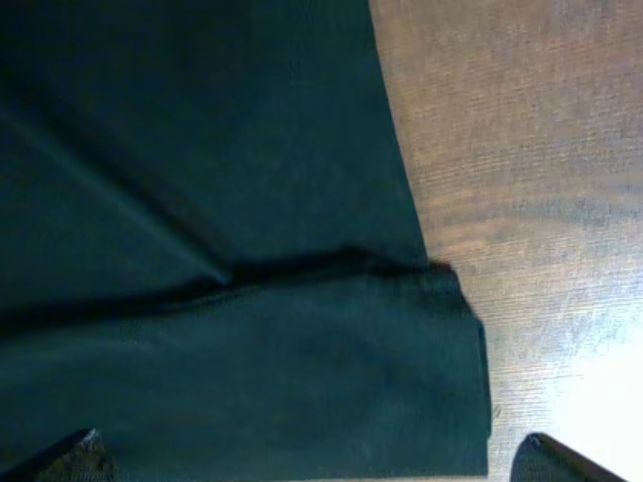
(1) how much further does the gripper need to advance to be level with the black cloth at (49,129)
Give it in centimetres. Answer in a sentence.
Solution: The remaining forward travel before the fingers are even with the black cloth at (49,129) is 22.2 centimetres.
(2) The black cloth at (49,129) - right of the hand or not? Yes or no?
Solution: No
